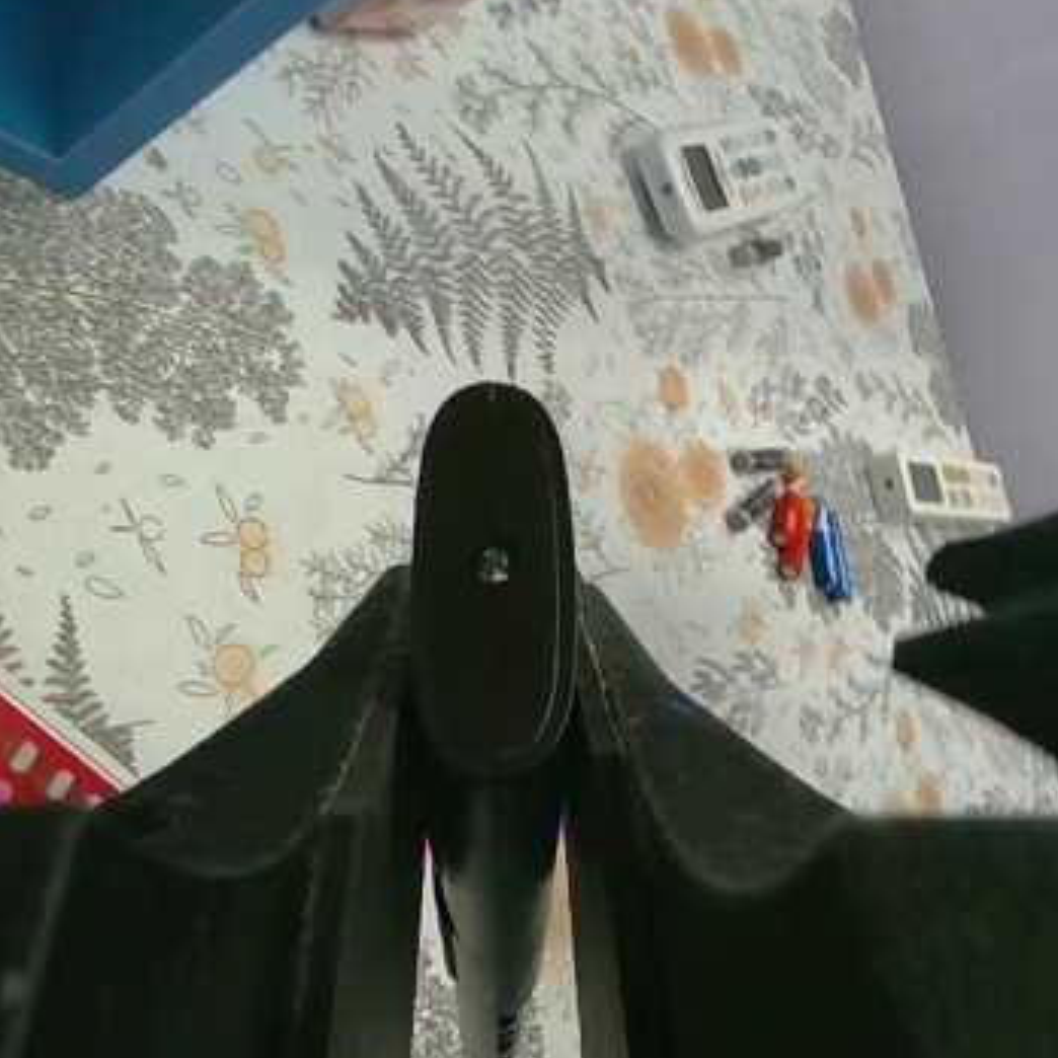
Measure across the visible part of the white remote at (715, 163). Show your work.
Physical size ≈ 4.9 cm
Endpoints: (704, 127), (737, 228)
Size in pixels = sqrt((737 - 704)^2 + (228 - 127)^2) = 106 px
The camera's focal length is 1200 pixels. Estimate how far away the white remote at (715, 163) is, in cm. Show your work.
Depth = focal length * physical size / size in pixels = 1200 * 4.9 / 106 = 55.5 cm
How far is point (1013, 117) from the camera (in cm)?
78.4
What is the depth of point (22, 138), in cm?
29.0
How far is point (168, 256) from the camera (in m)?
0.328
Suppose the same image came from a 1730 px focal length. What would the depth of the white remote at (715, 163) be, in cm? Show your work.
Depth = focal length * physical size / size in pixels = 1730 * 4.9 / 106 = 80.0 cm
